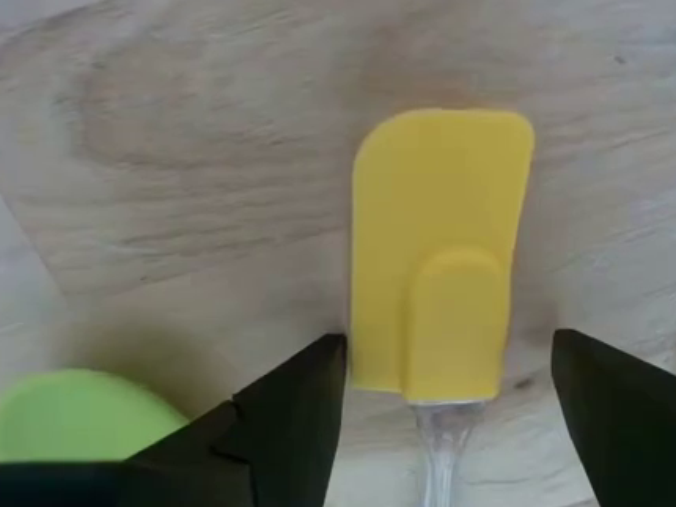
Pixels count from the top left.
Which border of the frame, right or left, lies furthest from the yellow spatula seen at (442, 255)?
left
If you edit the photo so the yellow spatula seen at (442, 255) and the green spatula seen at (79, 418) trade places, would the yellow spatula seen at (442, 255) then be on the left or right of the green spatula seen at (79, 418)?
left
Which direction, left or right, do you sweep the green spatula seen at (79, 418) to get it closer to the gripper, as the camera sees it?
right
